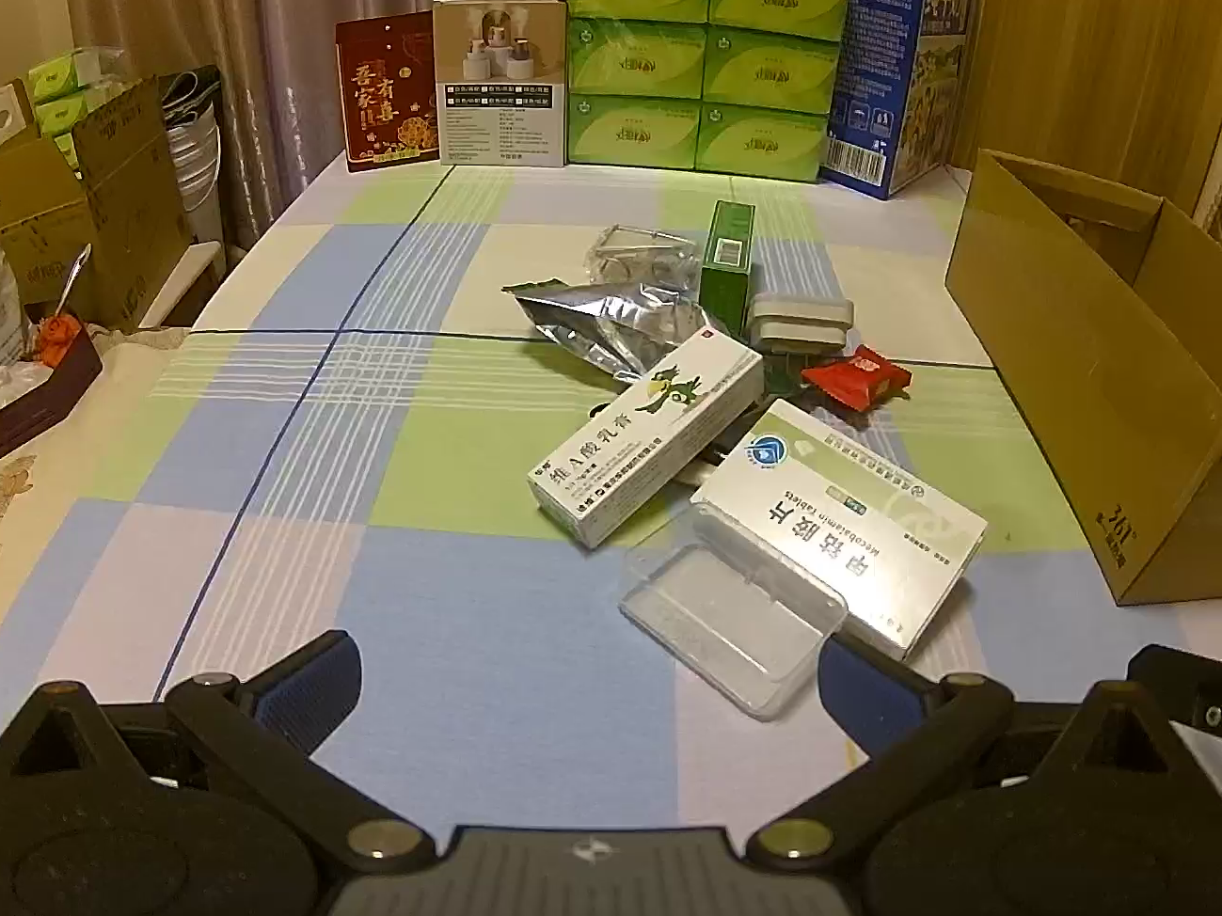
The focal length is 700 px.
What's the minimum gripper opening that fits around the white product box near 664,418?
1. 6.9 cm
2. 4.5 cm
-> 2. 4.5 cm
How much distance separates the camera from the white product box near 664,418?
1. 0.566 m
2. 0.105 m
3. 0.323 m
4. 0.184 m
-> 3. 0.323 m
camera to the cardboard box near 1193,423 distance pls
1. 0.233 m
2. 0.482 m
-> 1. 0.233 m
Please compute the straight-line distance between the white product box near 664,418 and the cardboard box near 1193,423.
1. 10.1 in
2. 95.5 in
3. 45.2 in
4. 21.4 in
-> 1. 10.1 in
